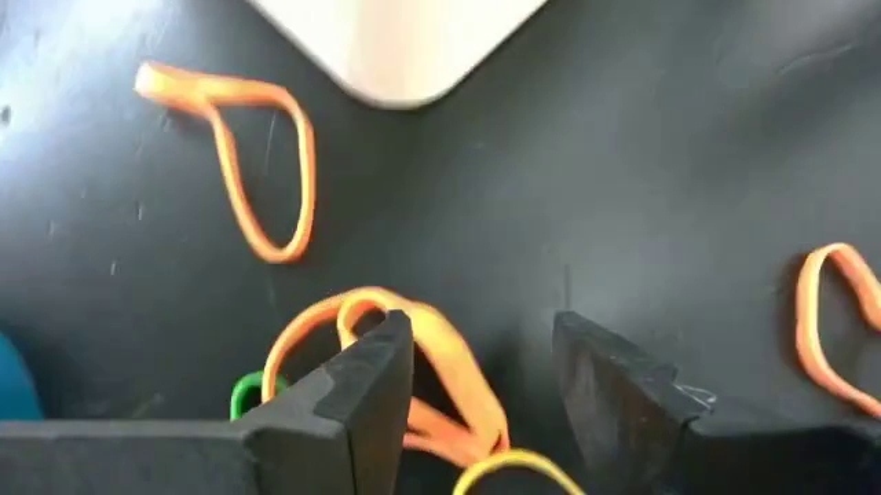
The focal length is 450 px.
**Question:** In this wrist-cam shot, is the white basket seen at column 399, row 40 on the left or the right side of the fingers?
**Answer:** Left.

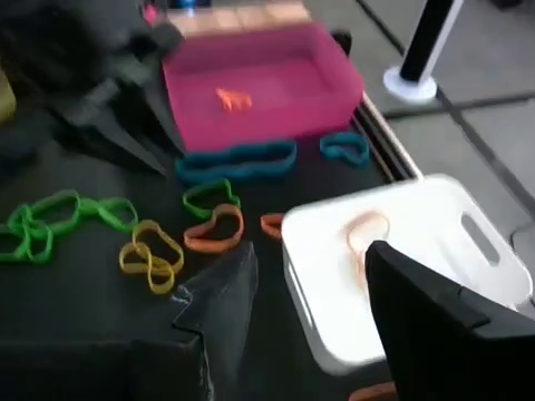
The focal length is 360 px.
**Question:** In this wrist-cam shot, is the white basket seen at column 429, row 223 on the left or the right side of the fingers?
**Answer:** Right.

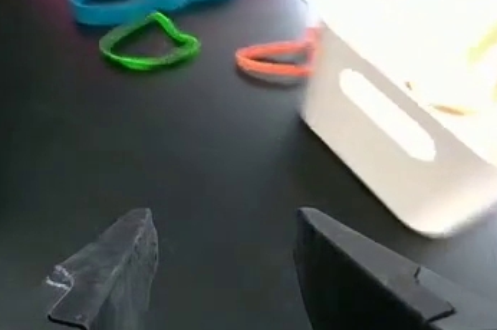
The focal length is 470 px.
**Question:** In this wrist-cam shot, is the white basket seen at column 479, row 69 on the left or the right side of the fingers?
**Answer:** Right.

